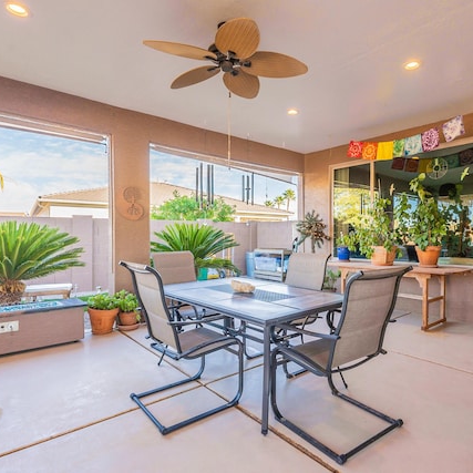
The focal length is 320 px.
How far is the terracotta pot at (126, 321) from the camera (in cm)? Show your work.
Endpoints: (116, 321), (139, 321)
Actual size ≈ 27.0 cm
Size in the image = 139 − 116 = 23 px
Distance from the camera = focal length × actual size ÷ size in the image = 320 × 27.0 ÷ 23 = 375.7 cm
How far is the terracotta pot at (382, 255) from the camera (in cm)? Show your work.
Endpoints: (371, 256), (395, 256)
Actual size ≈ 34.3 cm
Size in the image = 395 − 371 = 24 px
Distance from the camera = focal length × actual size ÷ size in the image = 320 × 34.3 ÷ 24 = 457.3 cm
